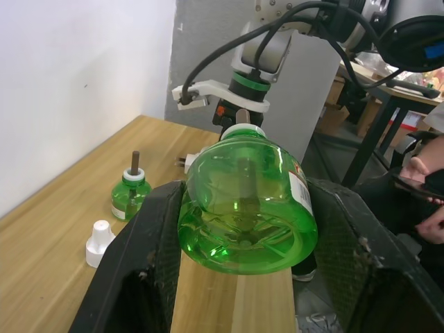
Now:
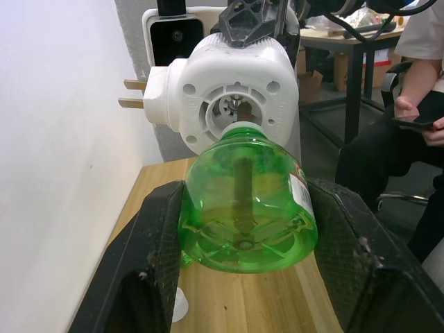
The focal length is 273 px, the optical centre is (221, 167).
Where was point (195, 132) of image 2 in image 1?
moved
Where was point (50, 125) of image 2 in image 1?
[60, 21]
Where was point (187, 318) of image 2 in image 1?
hidden
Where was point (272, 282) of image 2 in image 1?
[210, 271]
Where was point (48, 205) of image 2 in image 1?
[22, 97]
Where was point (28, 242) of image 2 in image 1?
out of view
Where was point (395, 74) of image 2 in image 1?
[414, 140]
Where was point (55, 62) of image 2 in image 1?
out of view
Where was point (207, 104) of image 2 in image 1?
moved
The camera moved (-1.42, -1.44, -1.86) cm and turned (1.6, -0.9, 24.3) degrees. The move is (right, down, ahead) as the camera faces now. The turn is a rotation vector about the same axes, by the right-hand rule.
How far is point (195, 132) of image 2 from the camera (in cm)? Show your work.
Match in image 1: it moved, so can't triangulate
Depth ~ 12.5 cm
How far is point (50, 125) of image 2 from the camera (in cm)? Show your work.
Match in image 1: (60, 21)
Lens distortion: small
With the camera's turn undone = (60, 21) rotated by (-1.6, 0.9, -24.3) degrees = (24, 108)
Parallax in x = 24 - 50 = -26 px
Pixels from centre = 24 - 221 = -197 px
Depth = (focal length * move right - pixels from centre * move ahead) / parallax = (273 * (-1.42) - (-197) * (-1.86)) / (-26) = (-387.66 - 366.42) / (-26) = -754.08 / (-26) = 29.0 cm
